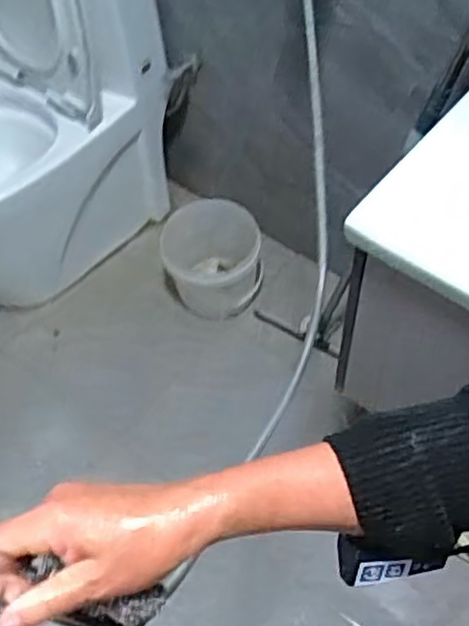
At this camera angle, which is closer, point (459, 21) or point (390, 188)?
point (390, 188)

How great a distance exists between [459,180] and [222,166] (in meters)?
0.89

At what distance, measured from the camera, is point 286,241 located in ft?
6.08

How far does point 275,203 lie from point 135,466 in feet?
2.36

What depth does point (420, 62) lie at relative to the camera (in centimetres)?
121.6

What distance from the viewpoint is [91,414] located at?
1689 millimetres

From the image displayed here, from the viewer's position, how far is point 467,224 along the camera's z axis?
97.3 cm

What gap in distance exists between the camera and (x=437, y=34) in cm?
116.3

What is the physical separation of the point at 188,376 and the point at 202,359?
0.05 m

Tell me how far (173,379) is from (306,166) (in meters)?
0.59

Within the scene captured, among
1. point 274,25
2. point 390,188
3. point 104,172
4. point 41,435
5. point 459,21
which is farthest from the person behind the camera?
point 104,172

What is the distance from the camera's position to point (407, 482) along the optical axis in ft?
1.36

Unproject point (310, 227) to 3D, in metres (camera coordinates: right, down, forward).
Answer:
(0.191, -0.213, 1.799)

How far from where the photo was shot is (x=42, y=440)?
1.64 m

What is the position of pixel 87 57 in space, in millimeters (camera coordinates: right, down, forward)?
(-301, -526, 1546)

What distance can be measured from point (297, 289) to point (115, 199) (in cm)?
55.2

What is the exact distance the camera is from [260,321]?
1751 mm

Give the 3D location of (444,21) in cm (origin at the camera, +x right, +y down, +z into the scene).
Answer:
(33.1, -45.7, 113.8)

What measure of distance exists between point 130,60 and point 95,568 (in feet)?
4.64

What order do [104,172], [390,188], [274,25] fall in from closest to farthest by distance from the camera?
[390,188], [274,25], [104,172]

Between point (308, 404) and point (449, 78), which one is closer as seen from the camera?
point (449, 78)

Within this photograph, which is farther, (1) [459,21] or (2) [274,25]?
(2) [274,25]

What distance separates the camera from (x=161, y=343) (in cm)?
177.0
